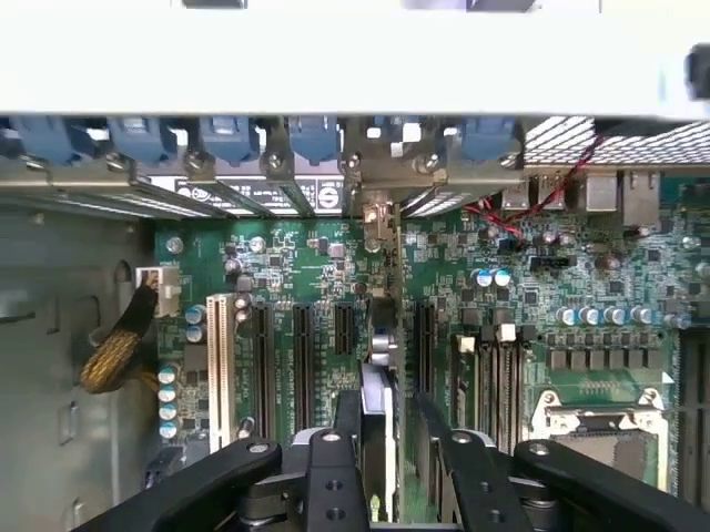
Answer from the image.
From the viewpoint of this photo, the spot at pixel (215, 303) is 8.3 inches away.
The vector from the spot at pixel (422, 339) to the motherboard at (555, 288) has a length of 3.0 inches.
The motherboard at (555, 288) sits 9.0 inches from the camera.
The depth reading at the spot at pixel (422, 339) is 8.8 inches.
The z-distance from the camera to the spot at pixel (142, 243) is 8.7 inches.
